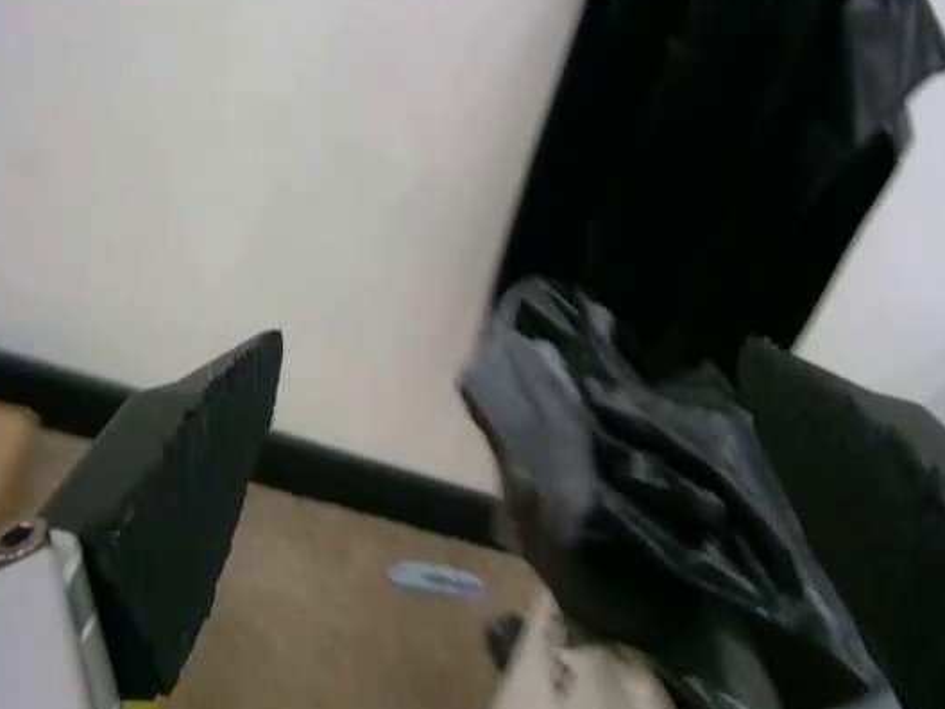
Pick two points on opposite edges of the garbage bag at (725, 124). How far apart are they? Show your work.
True size ≈ 26.7 cm
Edges: (569, 50), (876, 196)
Apparent size = √((876 - 569)² + (196 - 50)²) = 340 px
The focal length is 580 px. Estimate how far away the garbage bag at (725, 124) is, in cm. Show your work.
Distance from the camera = focal length × true size / apparent size = 580 × 26.7 / 340 = 45.5 cm
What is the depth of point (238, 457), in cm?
10.6
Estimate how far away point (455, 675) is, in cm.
55.7
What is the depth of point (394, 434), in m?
0.61
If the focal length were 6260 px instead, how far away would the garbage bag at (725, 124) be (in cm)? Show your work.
Distance from the camera = focal length × true size / apparent size = 6260 × 26.7 / 340 = 491.6 cm
